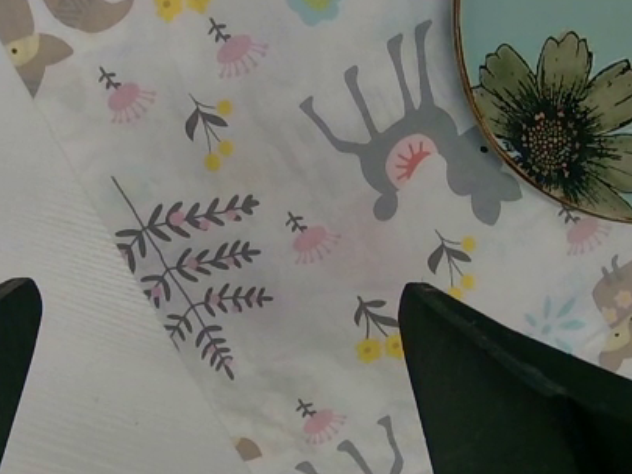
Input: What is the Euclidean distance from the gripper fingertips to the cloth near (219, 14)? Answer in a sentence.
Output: From the fingertips, the distance to the cloth comes to 17.4 cm.
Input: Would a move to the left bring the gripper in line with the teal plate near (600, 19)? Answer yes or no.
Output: No
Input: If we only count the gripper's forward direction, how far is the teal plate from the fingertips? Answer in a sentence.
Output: The fingertips would come level with the teal plate after a forward move of 17.0 cm.
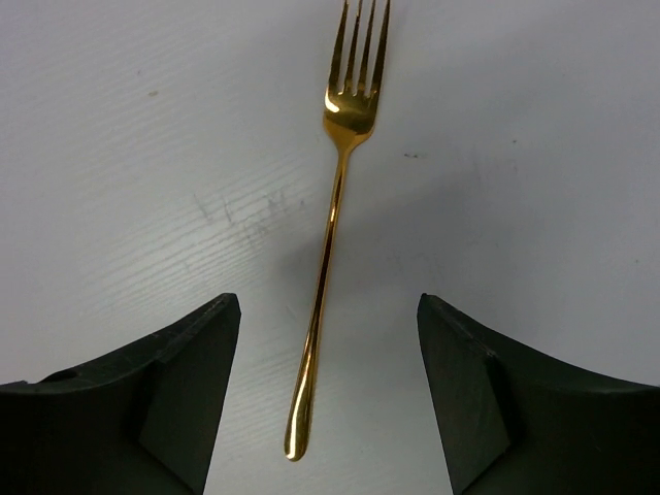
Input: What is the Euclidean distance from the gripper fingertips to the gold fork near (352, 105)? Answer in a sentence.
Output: From the fingertips, the distance to the gold fork comes to 9.0 cm.
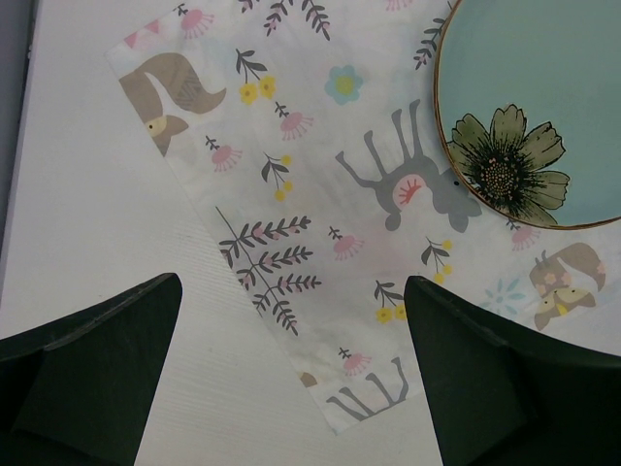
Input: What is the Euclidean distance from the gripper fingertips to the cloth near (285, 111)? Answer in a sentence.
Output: From the fingertips, the distance to the cloth comes to 16.4 cm.
